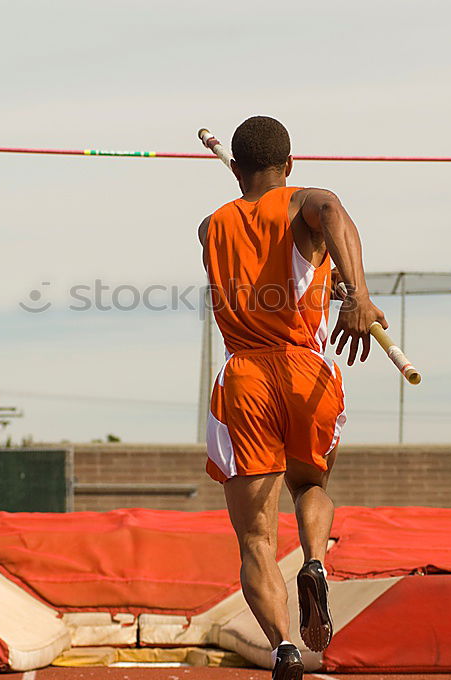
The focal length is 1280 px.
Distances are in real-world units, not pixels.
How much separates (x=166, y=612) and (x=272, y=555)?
4.60 m

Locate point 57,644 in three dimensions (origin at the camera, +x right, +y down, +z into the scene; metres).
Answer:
(-1.07, 1.93, 8.14)

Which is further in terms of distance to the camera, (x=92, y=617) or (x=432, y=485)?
(x=432, y=485)

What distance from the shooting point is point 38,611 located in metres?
8.78

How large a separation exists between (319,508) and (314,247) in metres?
0.95

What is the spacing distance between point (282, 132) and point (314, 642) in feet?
6.23

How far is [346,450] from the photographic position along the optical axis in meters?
22.1

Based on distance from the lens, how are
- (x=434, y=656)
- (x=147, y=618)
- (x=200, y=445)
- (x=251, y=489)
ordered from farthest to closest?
(x=200, y=445)
(x=147, y=618)
(x=434, y=656)
(x=251, y=489)

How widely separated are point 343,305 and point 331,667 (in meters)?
3.31

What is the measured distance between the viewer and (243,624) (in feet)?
27.1

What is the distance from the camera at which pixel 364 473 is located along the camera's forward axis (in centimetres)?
2205

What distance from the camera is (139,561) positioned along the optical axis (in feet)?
30.7

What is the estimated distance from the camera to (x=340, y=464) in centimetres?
2210

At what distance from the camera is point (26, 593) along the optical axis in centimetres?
920

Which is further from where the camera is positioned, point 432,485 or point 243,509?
point 432,485

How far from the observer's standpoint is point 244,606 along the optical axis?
8843mm

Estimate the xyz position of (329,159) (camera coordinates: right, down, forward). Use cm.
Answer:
(75, -130, 915)

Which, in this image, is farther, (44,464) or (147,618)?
(44,464)

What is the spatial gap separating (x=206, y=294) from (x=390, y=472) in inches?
243

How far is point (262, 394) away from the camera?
15.1ft

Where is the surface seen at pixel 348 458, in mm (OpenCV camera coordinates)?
(2111, 2033, 22053)

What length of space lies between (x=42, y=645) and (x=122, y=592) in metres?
1.39

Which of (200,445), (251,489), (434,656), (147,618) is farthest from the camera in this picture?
(200,445)
